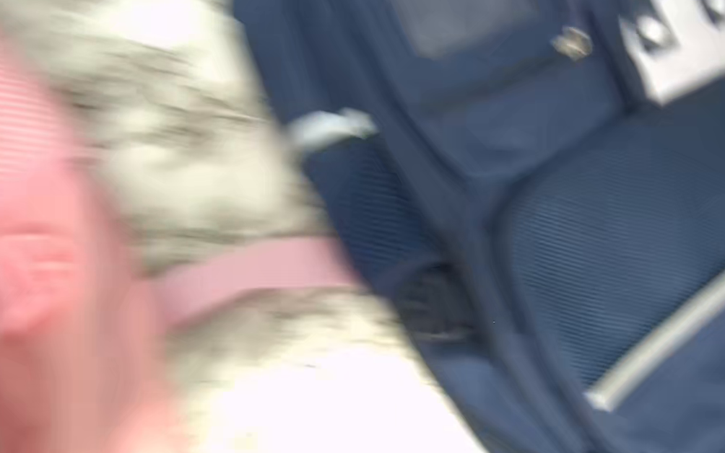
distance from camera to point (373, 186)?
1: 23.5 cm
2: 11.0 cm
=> 1
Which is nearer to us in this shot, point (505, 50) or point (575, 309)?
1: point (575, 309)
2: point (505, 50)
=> 1
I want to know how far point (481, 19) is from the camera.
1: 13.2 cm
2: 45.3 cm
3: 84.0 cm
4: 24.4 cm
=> 4
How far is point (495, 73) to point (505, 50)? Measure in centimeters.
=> 1.4 cm
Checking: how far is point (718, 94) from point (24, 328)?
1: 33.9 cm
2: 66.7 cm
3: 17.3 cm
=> 1
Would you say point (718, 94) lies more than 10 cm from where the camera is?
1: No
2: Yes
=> 2
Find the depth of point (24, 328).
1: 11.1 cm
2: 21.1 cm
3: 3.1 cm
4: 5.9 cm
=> 2
